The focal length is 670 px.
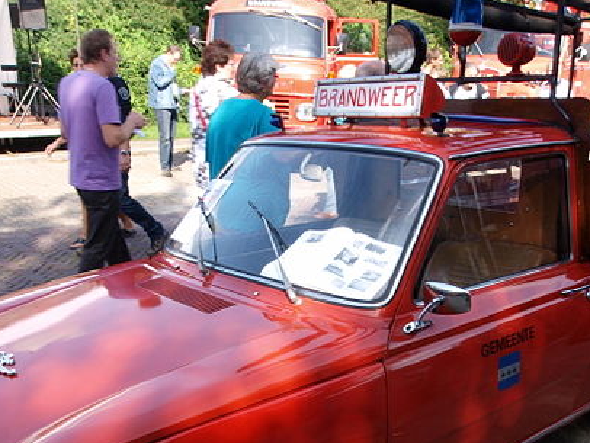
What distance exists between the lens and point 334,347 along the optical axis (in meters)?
2.32

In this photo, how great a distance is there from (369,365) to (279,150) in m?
1.35

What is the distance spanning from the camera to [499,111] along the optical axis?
4.10 meters

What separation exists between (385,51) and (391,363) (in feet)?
6.72

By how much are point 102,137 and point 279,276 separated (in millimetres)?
2770

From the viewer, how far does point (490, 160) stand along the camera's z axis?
2.99m

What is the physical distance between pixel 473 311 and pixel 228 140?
2523mm

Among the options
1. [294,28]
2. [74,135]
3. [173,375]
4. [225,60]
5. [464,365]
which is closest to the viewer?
[173,375]

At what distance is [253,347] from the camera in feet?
7.43

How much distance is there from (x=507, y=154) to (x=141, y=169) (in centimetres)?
1056

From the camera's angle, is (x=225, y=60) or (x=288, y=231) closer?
(x=288, y=231)

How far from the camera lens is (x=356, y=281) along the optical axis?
8.62 feet

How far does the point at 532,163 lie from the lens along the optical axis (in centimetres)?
324

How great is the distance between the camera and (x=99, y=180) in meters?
5.01

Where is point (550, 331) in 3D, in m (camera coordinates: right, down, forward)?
(1.15, 0.51, 3.07)

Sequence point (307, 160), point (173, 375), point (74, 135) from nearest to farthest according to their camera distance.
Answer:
point (173, 375) → point (307, 160) → point (74, 135)

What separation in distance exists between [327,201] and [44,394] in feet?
4.94

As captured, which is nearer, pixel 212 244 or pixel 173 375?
pixel 173 375

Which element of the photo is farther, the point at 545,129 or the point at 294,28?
the point at 294,28

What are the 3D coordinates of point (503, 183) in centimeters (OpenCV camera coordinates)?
(92, -16, 309)

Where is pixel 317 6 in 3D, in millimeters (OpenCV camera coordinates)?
(399, -4127, 13516)

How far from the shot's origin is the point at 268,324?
2.45 m

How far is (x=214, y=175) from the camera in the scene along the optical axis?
490cm
